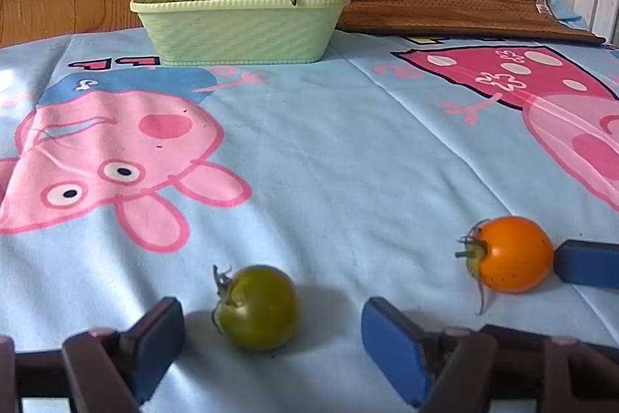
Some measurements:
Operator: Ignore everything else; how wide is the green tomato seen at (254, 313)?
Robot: The green tomato seen at (254, 313) is roughly 2.6 cm across.
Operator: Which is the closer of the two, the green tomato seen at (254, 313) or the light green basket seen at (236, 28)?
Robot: Out of the green tomato seen at (254, 313) and the light green basket seen at (236, 28), closest to the camera is the green tomato.
